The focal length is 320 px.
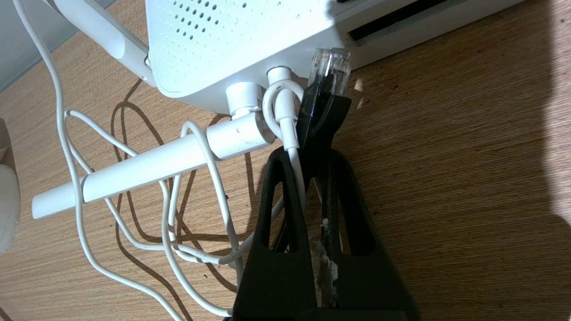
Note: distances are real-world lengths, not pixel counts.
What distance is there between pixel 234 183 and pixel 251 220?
0.022 meters

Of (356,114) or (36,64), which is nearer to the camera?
(356,114)

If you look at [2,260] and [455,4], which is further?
[2,260]

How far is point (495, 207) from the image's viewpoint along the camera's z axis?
0.106 m

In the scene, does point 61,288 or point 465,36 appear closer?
point 465,36

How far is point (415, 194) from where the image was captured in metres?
0.120

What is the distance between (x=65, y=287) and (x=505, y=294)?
0.272 meters

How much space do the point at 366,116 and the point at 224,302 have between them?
11.4 cm

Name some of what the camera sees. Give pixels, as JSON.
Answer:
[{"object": "ethernet cable", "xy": [320, 105]}, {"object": "router", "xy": [239, 38]}]

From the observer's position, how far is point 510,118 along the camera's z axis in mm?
106

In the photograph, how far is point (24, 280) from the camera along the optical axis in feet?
0.857

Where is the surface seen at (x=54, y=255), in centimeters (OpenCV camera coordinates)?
(-18.2, 7.5, 24.4)

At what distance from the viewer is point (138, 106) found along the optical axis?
0.215 meters

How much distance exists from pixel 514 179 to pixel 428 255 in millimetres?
38

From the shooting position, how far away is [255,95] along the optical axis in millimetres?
124

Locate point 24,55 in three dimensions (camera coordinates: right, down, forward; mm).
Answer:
(-243, -98, 294)

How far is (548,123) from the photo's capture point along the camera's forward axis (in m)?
0.100

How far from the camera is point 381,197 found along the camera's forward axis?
0.415 ft
